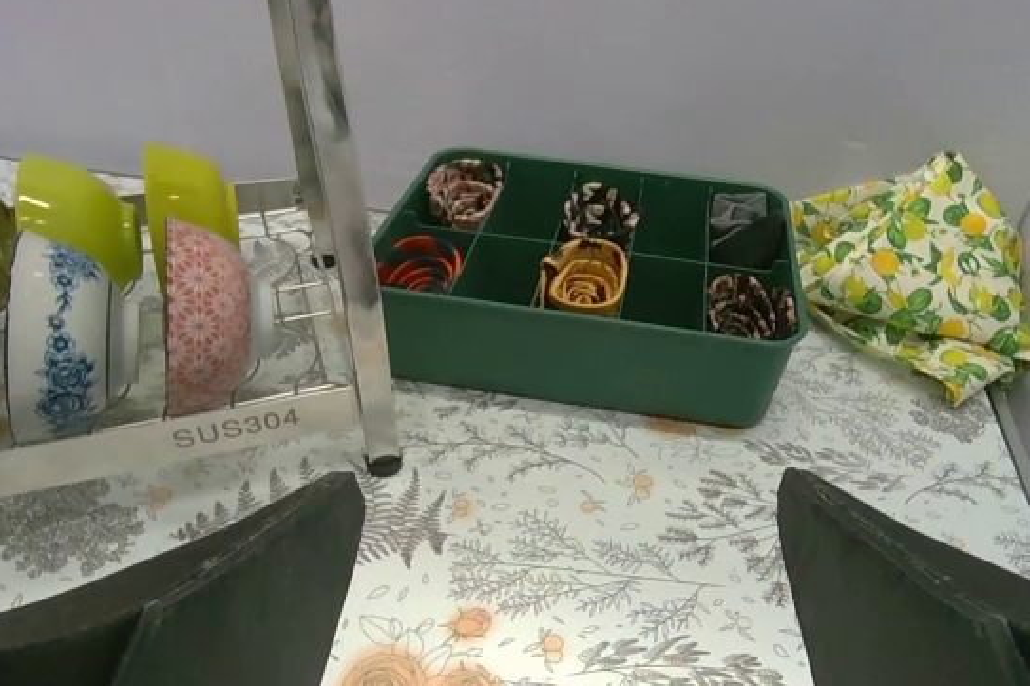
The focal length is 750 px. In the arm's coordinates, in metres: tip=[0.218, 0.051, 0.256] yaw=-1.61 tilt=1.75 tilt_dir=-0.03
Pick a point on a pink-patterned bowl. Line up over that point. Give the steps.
Pink-patterned bowl: pixel (204, 316)
Where the gripper would land: below the picture
Error right in the picture ≈ -0.192 m
Error up in the picture ≈ 0.229 m
Picture right, in the arm's axes = (cos(yaw), sin(yaw)) = (cos(-1.61), sin(-1.61)) = (-0.039, -0.999)
Picture up, in the arm's axes = (-sin(yaw), cos(yaw)) = (0.999, -0.039)
Move = error right × picture right + error up × picture up = -0.192 × (-0.039, -0.999) + 0.229 × (0.999, -0.039) = (0.236, 0.183) m
New position = tip + move = (0.218, 0.051) + (0.236, 0.183) = (0.454, 0.234) m
Distance to move = √(0.236² + 0.183²) = 0.299 m
Lined up to begin with (within 0.02 m)? 0.299 ≥ 0.02, so no
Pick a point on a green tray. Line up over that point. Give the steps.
Green tray: pixel (574, 369)
Where the gripper would land: below the picture
Error right in the picture ≈ 0.011 m
Error up in the picture ≈ 0.300 m
Picture right, in the arm's axes = (cos(yaw), sin(yaw)) = (cos(-1.61), sin(-1.61)) = (-0.039, -0.999)
Picture up, in the arm's axes = (-sin(yaw), cos(yaw)) = (0.999, -0.039)
Move = error right × picture right + error up × picture up = 0.011 × (-0.039, -0.999) + 0.300 × (0.999, -0.039) = (0.299, -0.023) m
New position = tip + move = (0.218, 0.051) + (0.299, -0.023) = (0.517, 0.028) m
Distance to move = √(0.299² + (-0.023)²) = 0.300 m
Lined up to begin with (within 0.02 m)? 0.300 ≥ 0.02, so no
